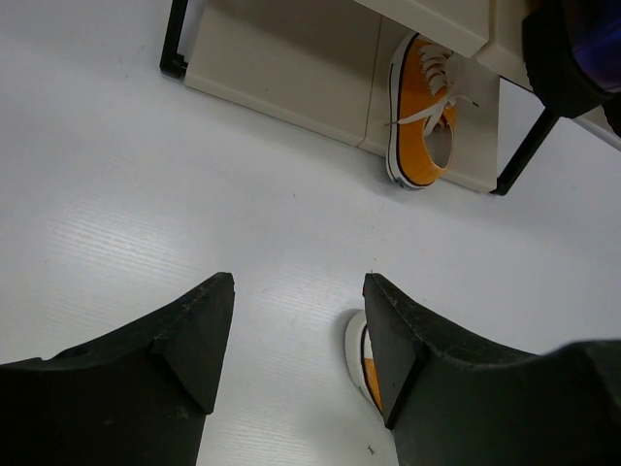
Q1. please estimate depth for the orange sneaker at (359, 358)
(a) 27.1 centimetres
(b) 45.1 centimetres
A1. (b)

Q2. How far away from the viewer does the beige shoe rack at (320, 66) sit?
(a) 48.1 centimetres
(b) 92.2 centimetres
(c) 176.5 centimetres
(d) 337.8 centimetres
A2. (a)

